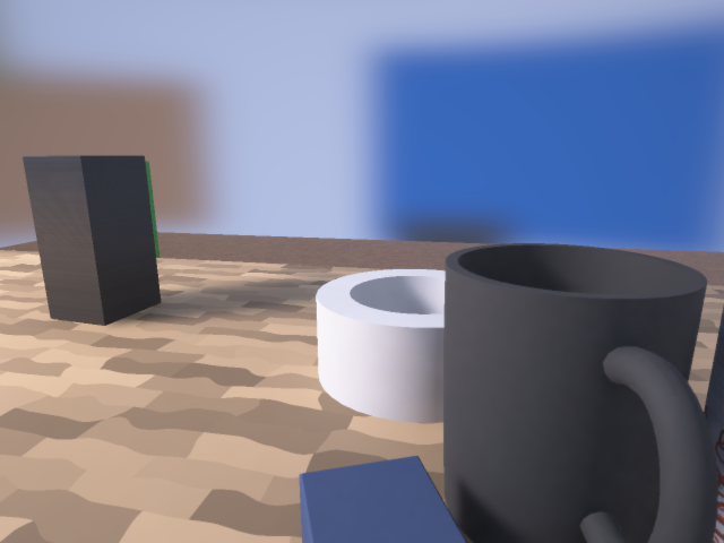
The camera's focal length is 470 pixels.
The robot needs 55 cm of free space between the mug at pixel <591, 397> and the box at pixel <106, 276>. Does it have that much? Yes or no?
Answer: No.
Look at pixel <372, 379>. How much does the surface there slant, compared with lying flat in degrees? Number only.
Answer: 90
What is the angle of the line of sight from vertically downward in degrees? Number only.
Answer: 76
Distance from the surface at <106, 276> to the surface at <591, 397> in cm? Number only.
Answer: 34
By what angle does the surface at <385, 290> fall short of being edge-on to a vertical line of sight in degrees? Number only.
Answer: 0
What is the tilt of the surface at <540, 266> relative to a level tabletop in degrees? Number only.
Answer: 90
